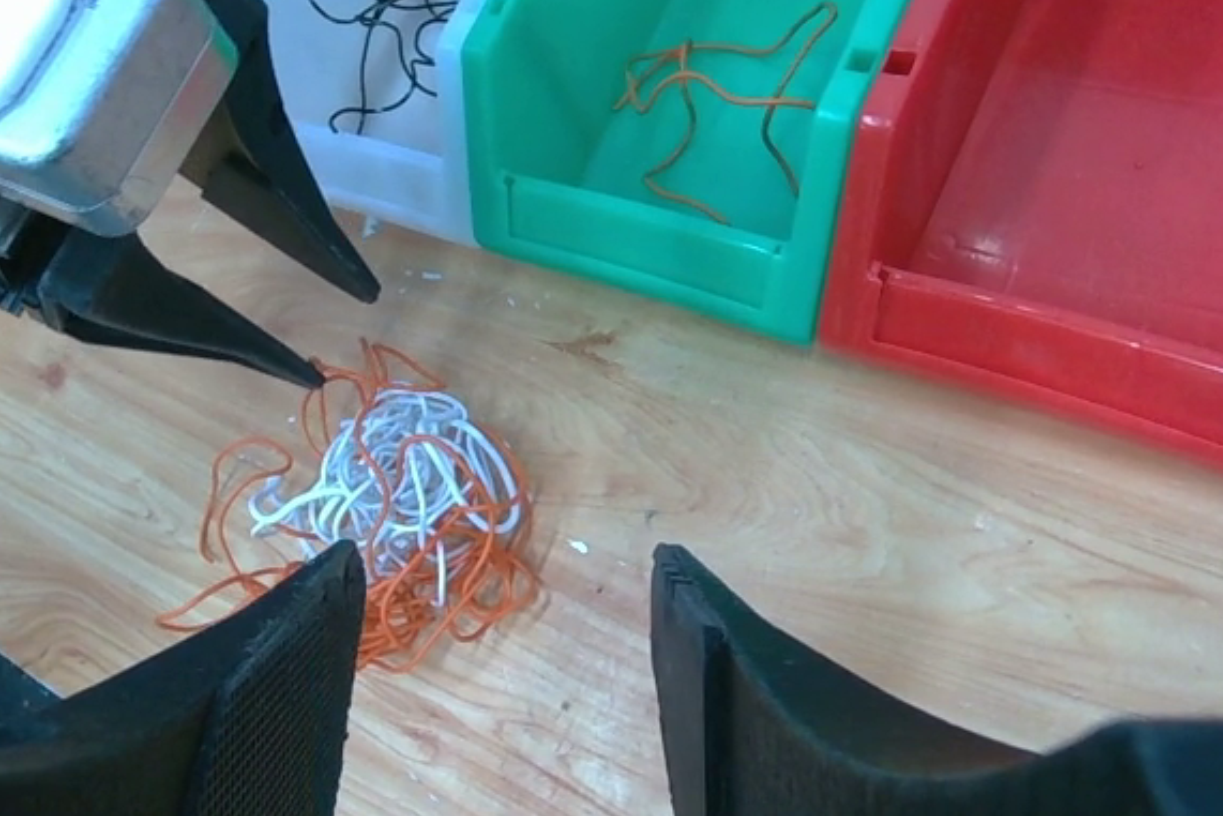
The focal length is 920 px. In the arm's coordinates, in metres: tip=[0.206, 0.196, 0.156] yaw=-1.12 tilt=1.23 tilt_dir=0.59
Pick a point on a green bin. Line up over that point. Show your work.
Green bin: at (602, 1)
Where the gripper would land: (706, 662)
Error right in the picture ≈ -0.014 m
Error up in the picture ≈ 0.215 m
Picture right, in the arm's axes = (cos(yaw), sin(yaw)) = (cos(-1.12), sin(-1.12)) = (0.436, -0.900)
Picture up, in the arm's axes = (-sin(yaw), cos(yaw)) = (0.900, 0.436)
Move = error right * picture right + error up * picture up = -0.014 * (0.436, -0.900) + 0.215 * (0.900, 0.436) = (0.187, 0.106) m
Target = tip + move = (0.206, 0.196) + (0.187, 0.106) = (0.393, 0.302) m
Distance to move = sqrt(0.187^2 + 0.106^2) = 0.215 m
Lined up before moving (within 0.02 m)? 0.215 >= 0.02, so no
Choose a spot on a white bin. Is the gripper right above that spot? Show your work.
White bin: at (393, 168)
Where the gripper would land: (706, 662)
Error right in the picture ≈ -0.092 m
Error up in the picture ≈ 0.169 m
Picture right, in the arm's axes = (cos(yaw), sin(yaw)) = (cos(-1.12), sin(-1.12)) = (0.436, -0.900)
Picture up, in the arm's axes = (-sin(yaw), cos(yaw)) = (0.900, 0.436)
Move = error right * picture right + error up * picture up = -0.092 * (0.436, -0.900) + 0.169 * (0.900, 0.436) = (0.112, 0.156) m
Target = tip + move = (0.206, 0.196) + (0.112, 0.156) = (0.318, 0.352) m
Distance to move = sqrt(0.112^2 + 0.156^2) = 0.192 m
Lined up (within 0.02 m)? 0.192 >= 0.02, so no
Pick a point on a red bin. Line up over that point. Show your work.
Red bin: at (1151, 247)
Where the gripper would land: (706, 662)
Error right in the picture ≈ 0.137 m
Error up in the picture ≈ 0.110 m
Picture right, in the arm's axes = (cos(yaw), sin(yaw)) = (cos(-1.12), sin(-1.12)) = (0.436, -0.900)
Picture up, in the arm's axes = (-sin(yaw), cos(yaw)) = (0.900, 0.436)
Move = error right * picture right + error up * picture up = 0.137 * (0.436, -0.900) + 0.110 * (0.900, 0.436) = (0.159, -0.075) m
Target = tip + move = (0.206, 0.196) + (0.159, -0.075) = (0.365, 0.121) m
Distance to move = sqrt(0.159^2 + (-0.075)^2) = 0.176 m
Lined up before moving (within 0.02 m)? 0.176 >= 0.02, so no
